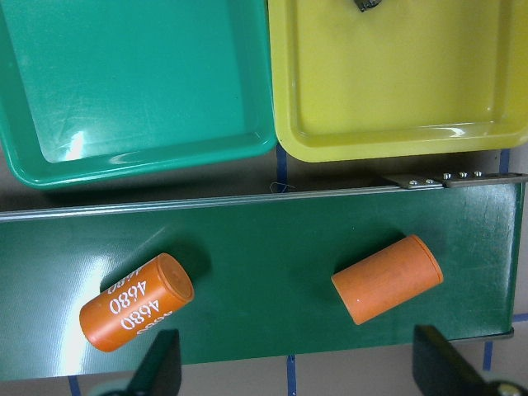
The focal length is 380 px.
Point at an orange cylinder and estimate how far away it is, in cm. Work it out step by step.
Location: (153, 292)
Edges: (120, 281), (150, 327)
Size in the image = √((150 − 120)² + (327 − 281)²) = 55 px
Physical size ≈ 4.5 cm
Distance = focal length × physical size ÷ size in the image = 380 × 4.5 ÷ 55 = 31.1 cm
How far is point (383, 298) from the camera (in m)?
0.316
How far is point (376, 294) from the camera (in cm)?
31.5
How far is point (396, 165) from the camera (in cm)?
39.6
